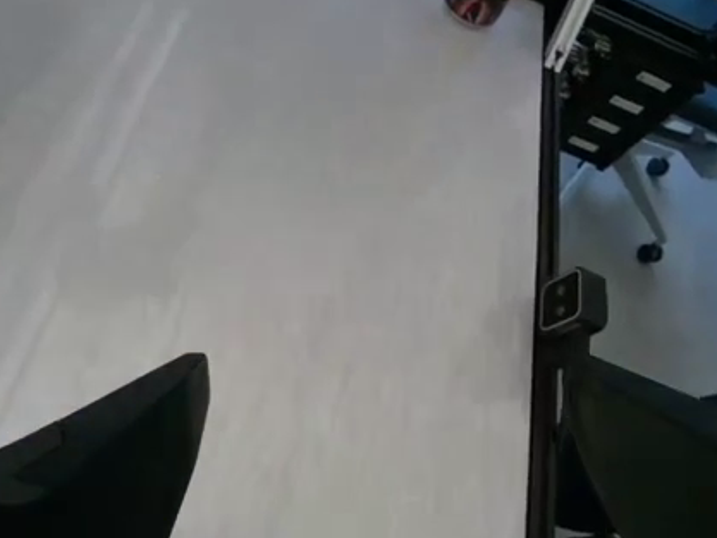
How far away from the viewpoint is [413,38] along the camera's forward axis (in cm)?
57.5

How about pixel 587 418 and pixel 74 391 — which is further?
pixel 74 391

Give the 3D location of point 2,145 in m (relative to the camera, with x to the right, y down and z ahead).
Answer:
(-0.250, -0.087, 0.378)

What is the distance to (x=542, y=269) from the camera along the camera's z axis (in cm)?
49.4

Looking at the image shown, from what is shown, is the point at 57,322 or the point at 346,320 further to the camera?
the point at 346,320

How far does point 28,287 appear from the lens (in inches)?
13.49

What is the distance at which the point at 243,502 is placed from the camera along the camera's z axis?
1.088ft

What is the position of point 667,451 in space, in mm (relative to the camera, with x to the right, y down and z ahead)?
(44, 26, 79)

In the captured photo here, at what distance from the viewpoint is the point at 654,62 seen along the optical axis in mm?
716

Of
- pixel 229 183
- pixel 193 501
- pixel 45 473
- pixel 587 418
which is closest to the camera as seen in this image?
pixel 45 473

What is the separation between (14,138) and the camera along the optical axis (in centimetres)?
38.3

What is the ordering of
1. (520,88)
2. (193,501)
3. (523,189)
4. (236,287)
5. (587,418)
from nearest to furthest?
1. (587,418)
2. (193,501)
3. (236,287)
4. (523,189)
5. (520,88)

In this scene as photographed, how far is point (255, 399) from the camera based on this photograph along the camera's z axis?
0.36m

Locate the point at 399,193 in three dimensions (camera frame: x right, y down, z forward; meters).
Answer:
(0.034, -0.064, 0.478)

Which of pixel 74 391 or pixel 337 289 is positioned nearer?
pixel 74 391

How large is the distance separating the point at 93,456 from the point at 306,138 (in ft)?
1.40

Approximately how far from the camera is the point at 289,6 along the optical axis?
536 millimetres

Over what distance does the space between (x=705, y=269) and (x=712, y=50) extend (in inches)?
56.76

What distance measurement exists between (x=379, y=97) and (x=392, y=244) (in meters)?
0.16

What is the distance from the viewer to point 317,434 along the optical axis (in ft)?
1.20

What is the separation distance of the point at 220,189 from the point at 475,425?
25.8cm

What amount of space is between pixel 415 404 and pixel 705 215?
6.846 ft

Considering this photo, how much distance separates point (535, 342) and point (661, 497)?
1.283ft
